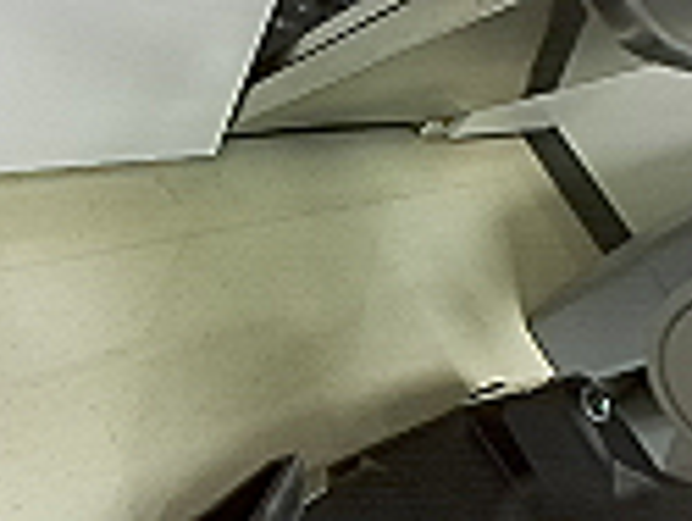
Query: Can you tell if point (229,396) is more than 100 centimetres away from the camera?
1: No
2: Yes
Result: 1
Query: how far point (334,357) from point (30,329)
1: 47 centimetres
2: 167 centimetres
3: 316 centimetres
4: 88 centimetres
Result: 1
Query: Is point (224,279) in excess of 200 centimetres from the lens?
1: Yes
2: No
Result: 2
